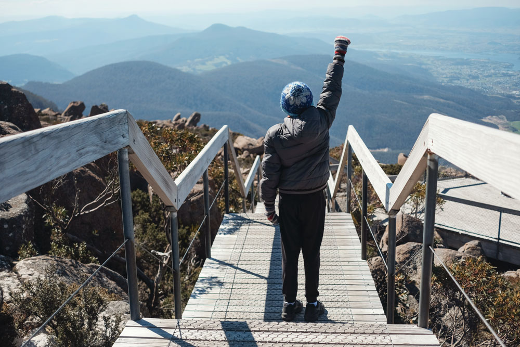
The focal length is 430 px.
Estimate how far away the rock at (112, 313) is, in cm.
370.9
